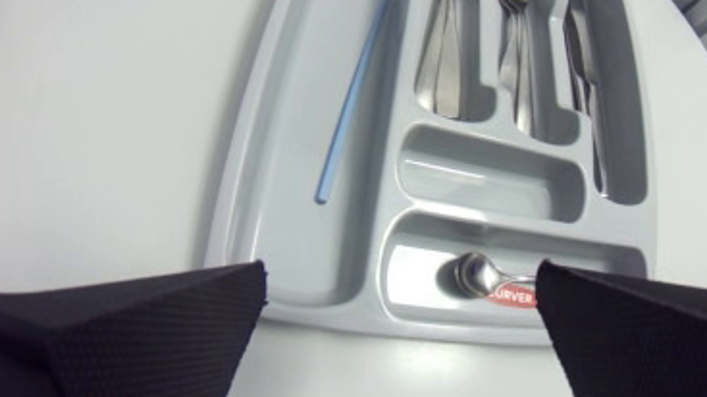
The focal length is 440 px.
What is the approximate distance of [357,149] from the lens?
11.04 inches

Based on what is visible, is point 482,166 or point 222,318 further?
point 482,166

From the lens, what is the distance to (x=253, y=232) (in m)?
0.25

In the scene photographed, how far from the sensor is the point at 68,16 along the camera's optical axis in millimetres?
275

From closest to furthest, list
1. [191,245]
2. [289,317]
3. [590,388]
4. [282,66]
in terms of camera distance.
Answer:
[590,388] → [289,317] → [191,245] → [282,66]

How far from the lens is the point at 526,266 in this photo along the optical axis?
275 mm

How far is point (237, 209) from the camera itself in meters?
0.23

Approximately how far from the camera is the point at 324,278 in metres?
0.26

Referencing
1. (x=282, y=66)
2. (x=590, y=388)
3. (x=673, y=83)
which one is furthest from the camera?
(x=673, y=83)

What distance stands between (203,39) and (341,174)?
14.2 centimetres

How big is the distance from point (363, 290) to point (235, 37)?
197 mm

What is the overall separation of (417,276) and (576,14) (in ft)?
0.98

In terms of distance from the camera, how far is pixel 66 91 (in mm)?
259

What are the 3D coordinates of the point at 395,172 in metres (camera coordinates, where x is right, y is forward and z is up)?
(0.023, 0.237, 0.014)

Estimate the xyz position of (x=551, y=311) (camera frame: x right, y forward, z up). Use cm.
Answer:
(4.6, 9.4, -2.8)

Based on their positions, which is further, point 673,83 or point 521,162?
point 673,83

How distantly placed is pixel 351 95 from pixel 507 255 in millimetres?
149

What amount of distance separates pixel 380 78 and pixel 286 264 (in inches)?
5.63

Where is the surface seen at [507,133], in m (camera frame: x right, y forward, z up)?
(0.093, 0.253, 0.039)

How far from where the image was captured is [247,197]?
24.4cm

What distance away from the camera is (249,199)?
24.8 cm

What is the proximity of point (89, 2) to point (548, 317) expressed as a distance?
0.37 m
